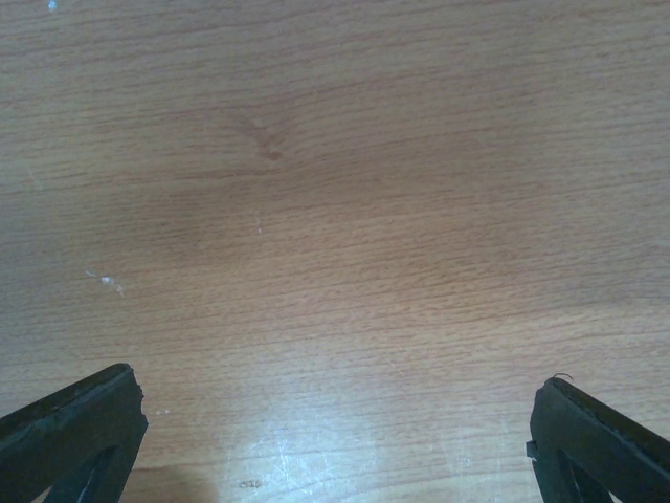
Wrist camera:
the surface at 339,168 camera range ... 11.9 centimetres
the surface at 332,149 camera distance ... 11.8 centimetres
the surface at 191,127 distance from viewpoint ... 12.2 centimetres
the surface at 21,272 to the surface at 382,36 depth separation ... 2.3 centimetres
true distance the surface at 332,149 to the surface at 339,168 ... 0.6 centimetres
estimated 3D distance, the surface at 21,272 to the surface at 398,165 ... 12.8 centimetres
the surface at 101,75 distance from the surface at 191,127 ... 3.2 centimetres
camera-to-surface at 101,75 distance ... 12.3 centimetres
